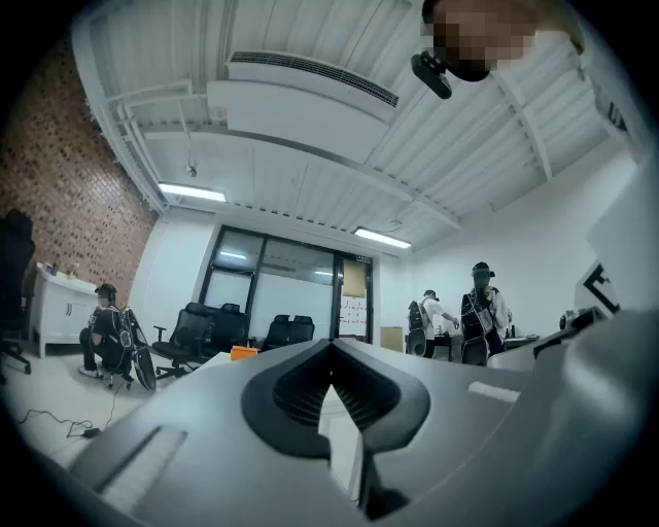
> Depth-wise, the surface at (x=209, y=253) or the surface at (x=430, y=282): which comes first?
The surface at (x=209, y=253).
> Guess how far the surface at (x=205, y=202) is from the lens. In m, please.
2.42 m.
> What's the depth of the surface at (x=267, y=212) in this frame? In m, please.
2.82 m.
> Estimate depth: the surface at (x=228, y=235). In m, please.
2.82 m.
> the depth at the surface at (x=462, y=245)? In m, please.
2.33 m.
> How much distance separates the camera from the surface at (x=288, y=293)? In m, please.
2.90 m.
